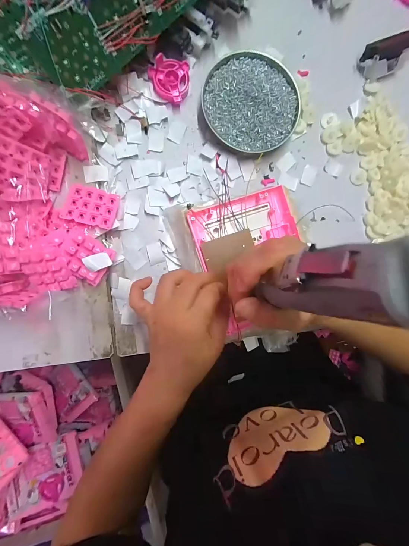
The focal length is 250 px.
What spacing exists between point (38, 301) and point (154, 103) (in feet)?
0.992

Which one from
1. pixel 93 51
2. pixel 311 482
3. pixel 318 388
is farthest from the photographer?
pixel 318 388

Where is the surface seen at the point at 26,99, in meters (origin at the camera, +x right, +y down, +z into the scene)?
(-0.182, -0.176, 0.250)

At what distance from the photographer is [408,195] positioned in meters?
0.375

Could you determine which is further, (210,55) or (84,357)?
(210,55)

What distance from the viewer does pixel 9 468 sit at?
510 mm

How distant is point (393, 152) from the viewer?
373 millimetres

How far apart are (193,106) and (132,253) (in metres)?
0.226

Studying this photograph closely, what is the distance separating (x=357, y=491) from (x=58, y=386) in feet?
2.194

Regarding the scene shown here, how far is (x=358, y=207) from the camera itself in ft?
1.260

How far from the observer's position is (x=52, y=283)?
29.0cm

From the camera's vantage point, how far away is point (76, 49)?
259 millimetres

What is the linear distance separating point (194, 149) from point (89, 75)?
144mm

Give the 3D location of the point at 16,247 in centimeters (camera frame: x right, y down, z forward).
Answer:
(-20.9, -2.8, 27.4)

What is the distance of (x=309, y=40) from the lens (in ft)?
1.209

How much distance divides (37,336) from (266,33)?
20.87 inches

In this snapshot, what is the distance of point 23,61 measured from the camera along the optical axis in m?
0.272

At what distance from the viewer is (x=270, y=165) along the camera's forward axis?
1.190 ft

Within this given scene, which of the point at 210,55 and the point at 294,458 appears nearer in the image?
the point at 294,458

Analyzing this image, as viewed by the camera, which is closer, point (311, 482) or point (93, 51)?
point (311, 482)

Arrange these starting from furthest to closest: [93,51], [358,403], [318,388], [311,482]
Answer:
1. [318,388]
2. [358,403]
3. [93,51]
4. [311,482]

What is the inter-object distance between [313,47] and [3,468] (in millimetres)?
956

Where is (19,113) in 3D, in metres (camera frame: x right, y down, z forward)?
(-0.184, -0.159, 0.245)
